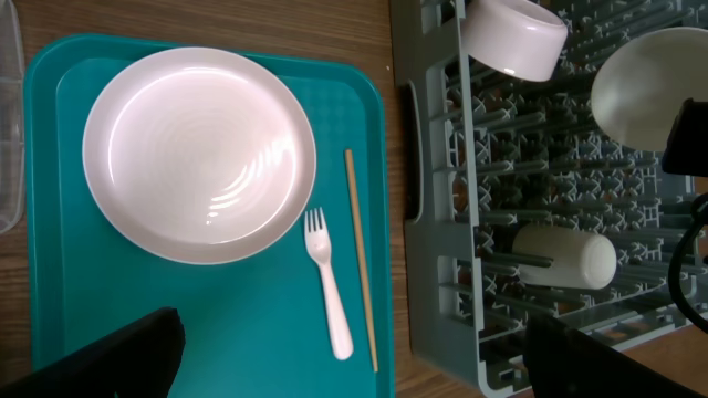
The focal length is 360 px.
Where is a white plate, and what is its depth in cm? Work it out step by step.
Position in the image: (200, 154)
Edge pixels: (199, 48), (199, 263)
Apparent size = 263 - 48 = 215 px
Physical size ≈ 18.4 cm
Depth = focal length × physical size / apparent size = 360 × 18.4 / 215 = 30.8 cm
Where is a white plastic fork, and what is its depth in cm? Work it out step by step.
Position in the image: (318, 243)
Edge pixels: (310, 210), (347, 358)
Apparent size = √((347 - 310)² + (358 - 210)²) = 153 px
Physical size ≈ 15.7 cm
Depth = focal length × physical size / apparent size = 360 × 15.7 / 153 = 36.9 cm
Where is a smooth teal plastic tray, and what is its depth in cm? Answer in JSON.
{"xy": [249, 303], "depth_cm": 33.7}
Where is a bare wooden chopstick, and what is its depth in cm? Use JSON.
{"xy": [347, 153], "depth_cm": 37.6}
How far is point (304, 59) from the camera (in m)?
0.367
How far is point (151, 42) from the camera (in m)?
0.295
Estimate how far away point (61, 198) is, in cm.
28.0
